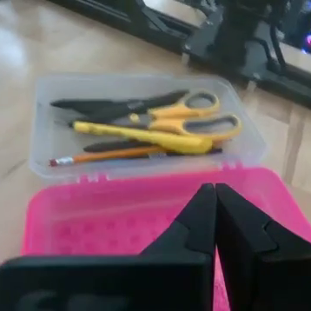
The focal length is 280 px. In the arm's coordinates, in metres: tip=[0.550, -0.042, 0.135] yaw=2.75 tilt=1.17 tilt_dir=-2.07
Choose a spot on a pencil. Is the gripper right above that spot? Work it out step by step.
Pencil: at (100, 156)
Where the gripper would land: (156, 310)
Error right in the image ≈ -0.069 m
Error up in the image ≈ 0.128 m
Image right, in the arm's axes = (cos(yaw), sin(yaw)) = (cos(2.75), sin(2.75)) = (-0.924, 0.382)
Image up, in the arm's axes = (-sin(yaw), cos(yaw)) = (-0.382, -0.924)
Move = error right * image right + error up * image up = -0.069 * (-0.924, 0.382) + 0.128 * (-0.382, -0.924) = (0.015, -0.145) m
Target = tip + move = (0.550, -0.042) + (0.015, -0.145) = (0.565, -0.187) m
Length of the move = sqrt(0.015^2 + (-0.145)^2) = 0.146 m
Lined up (within 0.02 m)? 0.146 >= 0.02, so no
